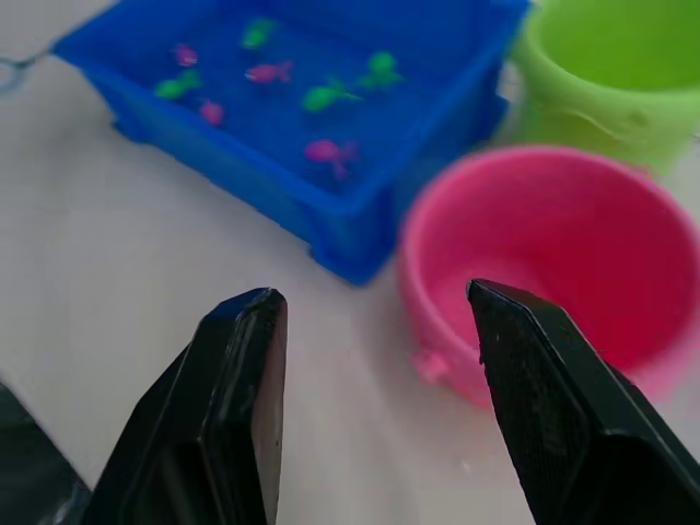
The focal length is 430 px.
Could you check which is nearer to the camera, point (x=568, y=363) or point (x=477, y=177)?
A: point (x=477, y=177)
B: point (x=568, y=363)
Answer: B
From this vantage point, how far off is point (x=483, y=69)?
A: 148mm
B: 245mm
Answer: B
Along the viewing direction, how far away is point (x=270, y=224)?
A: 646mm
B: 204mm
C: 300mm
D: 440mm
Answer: C
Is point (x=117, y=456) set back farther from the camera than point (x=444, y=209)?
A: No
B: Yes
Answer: A
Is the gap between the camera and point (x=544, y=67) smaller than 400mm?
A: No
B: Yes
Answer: B
